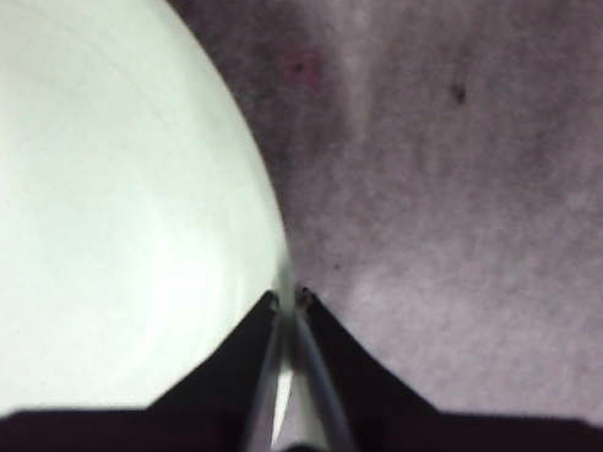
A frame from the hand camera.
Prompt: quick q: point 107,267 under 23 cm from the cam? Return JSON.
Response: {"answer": true}

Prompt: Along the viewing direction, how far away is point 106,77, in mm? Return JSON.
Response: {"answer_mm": 142}

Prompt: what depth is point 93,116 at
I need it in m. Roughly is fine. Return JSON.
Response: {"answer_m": 0.15}

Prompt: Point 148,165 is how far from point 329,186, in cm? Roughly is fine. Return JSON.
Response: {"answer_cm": 5}

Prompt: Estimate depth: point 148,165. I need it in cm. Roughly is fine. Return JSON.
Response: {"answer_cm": 15}

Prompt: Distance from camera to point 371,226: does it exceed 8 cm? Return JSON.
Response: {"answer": true}

